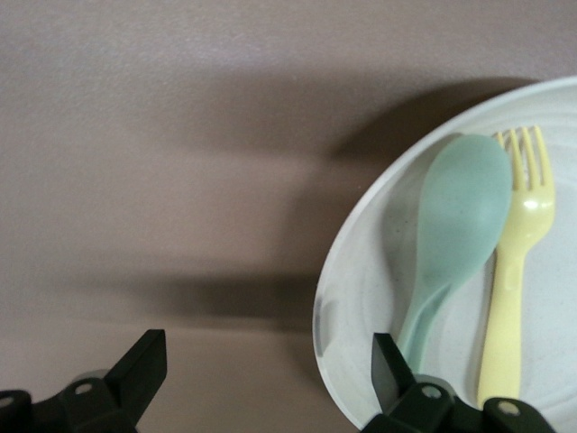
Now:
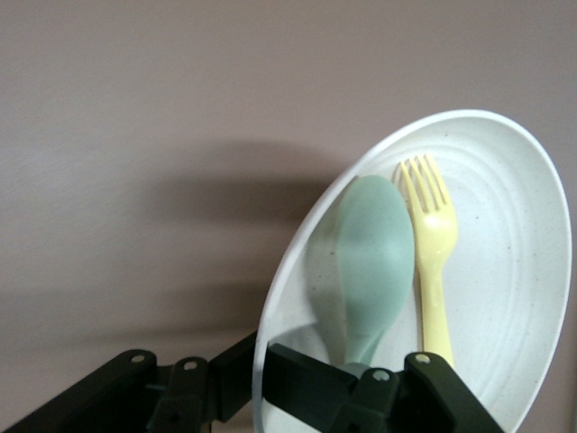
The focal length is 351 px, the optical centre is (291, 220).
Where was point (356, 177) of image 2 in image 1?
moved
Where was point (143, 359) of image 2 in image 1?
on the gripper
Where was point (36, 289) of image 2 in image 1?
[326, 63]
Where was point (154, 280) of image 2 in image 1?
[484, 74]
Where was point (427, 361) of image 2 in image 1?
on the gripper
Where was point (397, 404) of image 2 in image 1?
on the gripper
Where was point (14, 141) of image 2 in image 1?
out of view
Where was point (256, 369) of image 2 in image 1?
on the gripper
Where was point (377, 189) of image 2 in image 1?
moved
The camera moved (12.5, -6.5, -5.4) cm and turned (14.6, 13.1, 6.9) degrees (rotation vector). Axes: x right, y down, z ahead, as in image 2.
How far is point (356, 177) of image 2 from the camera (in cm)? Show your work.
Same point in image 1: it moved, so can't triangulate
Depth by eye ≈ 14.7 cm
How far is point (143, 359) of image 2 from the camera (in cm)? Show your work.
Same point in image 1: it moves with the camera, so can't triangulate
Depth by eye ≈ 10.5 cm
